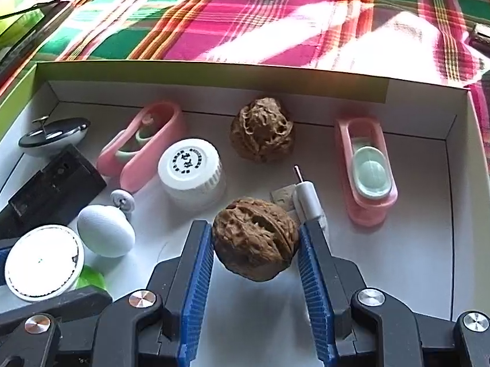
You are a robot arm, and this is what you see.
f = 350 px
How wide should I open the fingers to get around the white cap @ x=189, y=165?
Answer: 25 mm
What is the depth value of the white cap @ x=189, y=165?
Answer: 145 mm
